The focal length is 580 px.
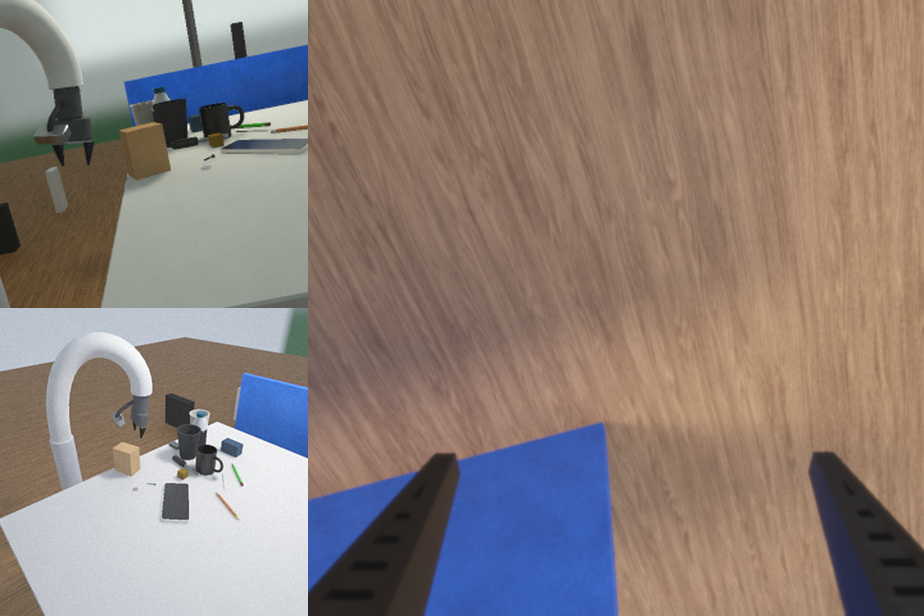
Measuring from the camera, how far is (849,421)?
93.8 centimetres

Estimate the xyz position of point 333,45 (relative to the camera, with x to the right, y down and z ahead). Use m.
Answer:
(-0.309, -0.287, 0.646)

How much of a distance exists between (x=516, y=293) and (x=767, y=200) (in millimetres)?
359

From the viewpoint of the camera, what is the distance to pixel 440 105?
68.0 cm

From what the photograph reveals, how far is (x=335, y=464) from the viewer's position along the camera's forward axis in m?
0.91

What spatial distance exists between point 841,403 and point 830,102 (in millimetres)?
472

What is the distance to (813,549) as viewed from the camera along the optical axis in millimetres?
1076

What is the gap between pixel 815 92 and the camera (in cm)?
69.6

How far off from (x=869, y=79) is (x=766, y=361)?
1.340 ft

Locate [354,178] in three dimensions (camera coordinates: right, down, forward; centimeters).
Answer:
(-31.5, -15.6, 71.3)

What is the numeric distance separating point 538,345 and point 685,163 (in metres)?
0.33

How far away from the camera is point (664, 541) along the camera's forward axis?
1037mm

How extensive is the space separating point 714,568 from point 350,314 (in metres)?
0.78

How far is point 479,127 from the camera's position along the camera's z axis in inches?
27.30

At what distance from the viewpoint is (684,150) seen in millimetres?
719

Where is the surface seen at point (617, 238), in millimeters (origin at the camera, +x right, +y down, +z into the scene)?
(3, -93, 767)

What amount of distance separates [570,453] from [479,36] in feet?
1.85

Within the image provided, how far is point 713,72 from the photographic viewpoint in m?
0.68
